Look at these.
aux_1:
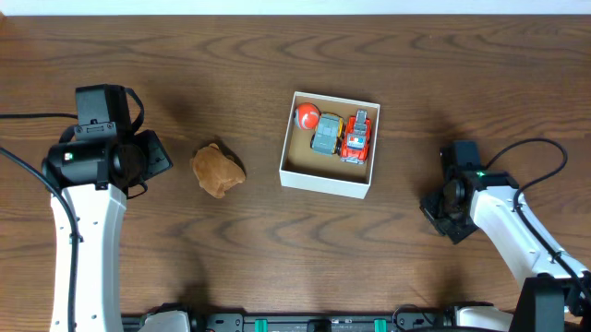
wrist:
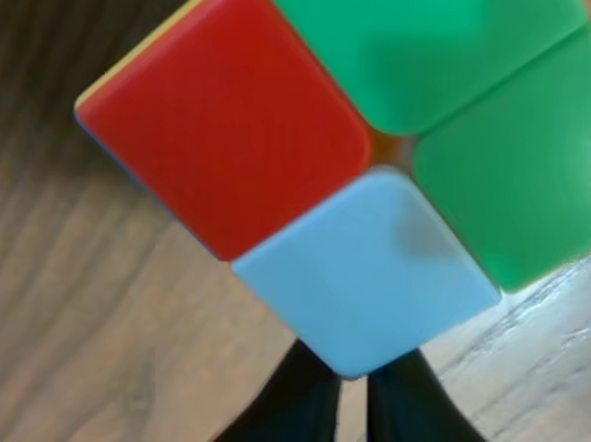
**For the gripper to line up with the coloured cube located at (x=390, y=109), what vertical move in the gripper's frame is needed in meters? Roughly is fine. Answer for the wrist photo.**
Estimate: 0.05 meters up.

